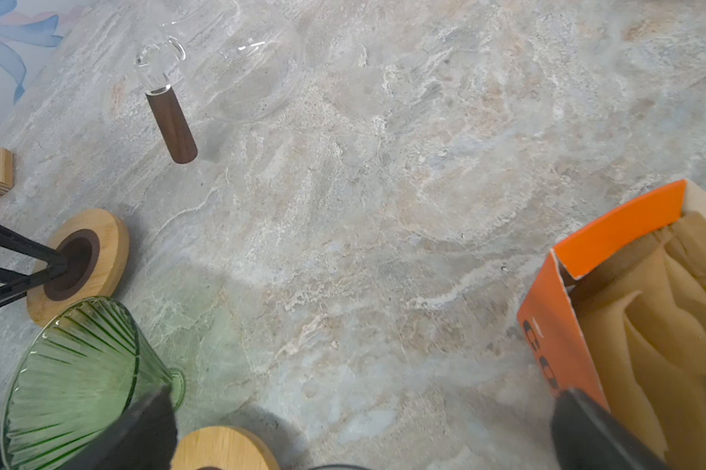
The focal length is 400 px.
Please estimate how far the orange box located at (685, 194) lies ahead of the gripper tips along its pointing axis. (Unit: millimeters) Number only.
62

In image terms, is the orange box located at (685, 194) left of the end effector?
no

